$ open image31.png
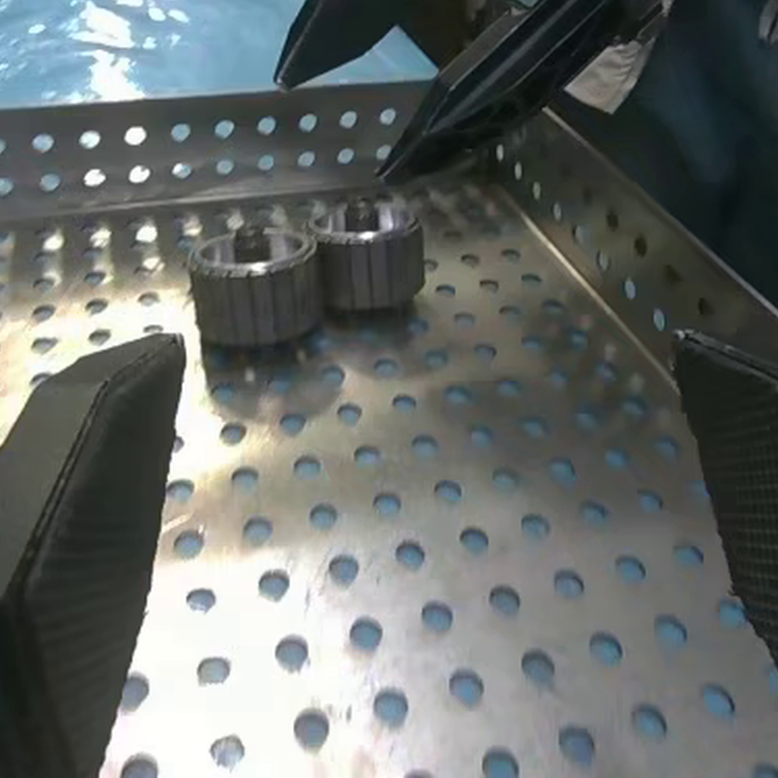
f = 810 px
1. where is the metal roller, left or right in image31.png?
Left.
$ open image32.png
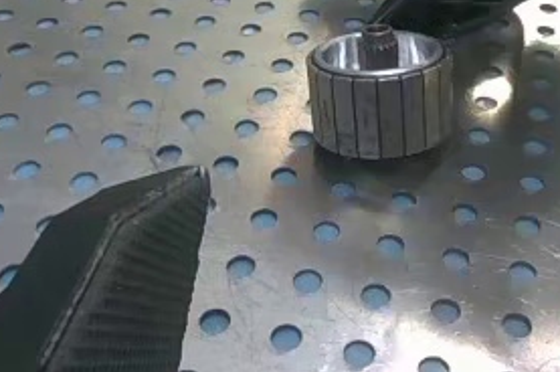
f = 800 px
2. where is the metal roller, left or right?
Right.
